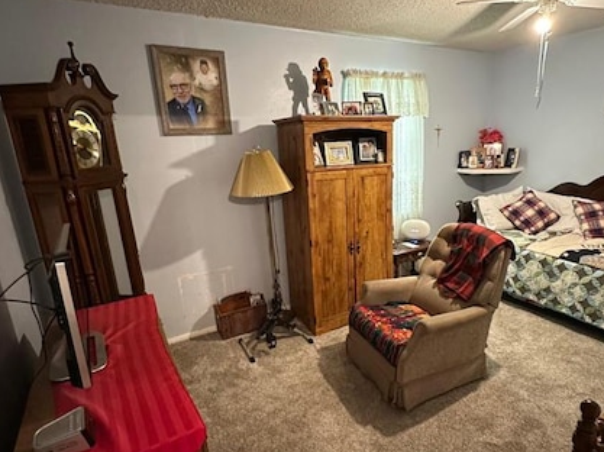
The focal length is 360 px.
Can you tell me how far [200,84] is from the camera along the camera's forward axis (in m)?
2.82

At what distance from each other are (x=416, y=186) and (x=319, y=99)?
160 centimetres

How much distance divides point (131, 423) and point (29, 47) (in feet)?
7.70

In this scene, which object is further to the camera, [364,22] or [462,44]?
[462,44]

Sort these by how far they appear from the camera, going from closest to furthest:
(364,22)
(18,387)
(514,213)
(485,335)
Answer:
(18,387), (485,335), (364,22), (514,213)

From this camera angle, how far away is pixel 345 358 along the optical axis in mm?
2578

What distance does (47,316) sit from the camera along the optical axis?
7.33ft

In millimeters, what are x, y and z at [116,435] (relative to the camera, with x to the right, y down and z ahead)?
(-508, 591, 1068)

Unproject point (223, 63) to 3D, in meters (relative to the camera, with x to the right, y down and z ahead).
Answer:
(-0.55, -1.20, 2.85)

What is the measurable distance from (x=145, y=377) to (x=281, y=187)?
5.17 feet

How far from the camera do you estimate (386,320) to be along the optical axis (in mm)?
2222

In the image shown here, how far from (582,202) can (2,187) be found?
440 centimetres

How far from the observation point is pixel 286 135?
9.49ft

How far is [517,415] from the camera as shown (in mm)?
1875

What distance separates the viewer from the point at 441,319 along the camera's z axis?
1.93m

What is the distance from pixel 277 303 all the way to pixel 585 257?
253cm

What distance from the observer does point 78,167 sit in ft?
6.69

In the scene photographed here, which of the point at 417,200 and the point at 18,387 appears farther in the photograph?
the point at 417,200

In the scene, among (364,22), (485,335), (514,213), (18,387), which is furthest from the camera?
(514,213)

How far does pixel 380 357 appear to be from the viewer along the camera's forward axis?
209 centimetres

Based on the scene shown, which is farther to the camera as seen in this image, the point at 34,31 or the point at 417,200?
the point at 417,200

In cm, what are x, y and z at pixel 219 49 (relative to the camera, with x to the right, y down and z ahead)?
(-58, -129, 283)

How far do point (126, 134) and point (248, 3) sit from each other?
1198mm
